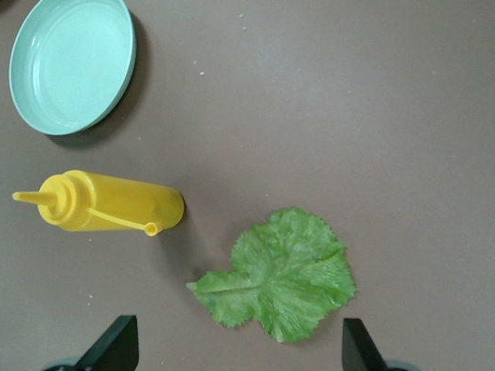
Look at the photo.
Robot self-check: advance 4.6 cm in gripper direction; still short of the yellow squeeze bottle at pixel <76, 200>?
a. No
b. Yes
Answer:
b
Which direction, left or right, aligns the end effector with the green lettuce leaf at pixel <290, 277>?
a. left
b. right
Answer:
b
The yellow squeeze bottle at pixel <76, 200> is the target. How far do I shift sideways and vertically to align?
a. 12.8 cm left / 4.4 cm up
b. 12.8 cm right / 4.4 cm up
c. 12.8 cm right / 4.4 cm down
d. 12.8 cm left / 4.4 cm down
Answer:
a
